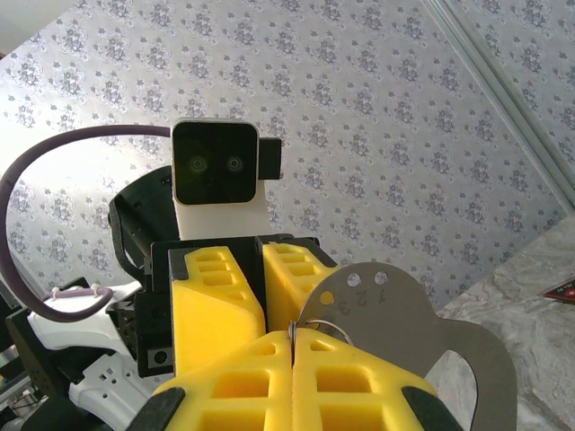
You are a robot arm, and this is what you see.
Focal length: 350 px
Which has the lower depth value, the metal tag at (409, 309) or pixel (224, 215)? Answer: metal tag at (409, 309)
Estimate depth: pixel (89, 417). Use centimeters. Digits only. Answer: 44.0
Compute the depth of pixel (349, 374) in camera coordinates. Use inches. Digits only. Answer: 2.8
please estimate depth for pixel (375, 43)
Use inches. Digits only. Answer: 28.5
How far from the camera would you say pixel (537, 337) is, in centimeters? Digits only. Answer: 47.5
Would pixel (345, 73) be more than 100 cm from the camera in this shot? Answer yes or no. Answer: No.
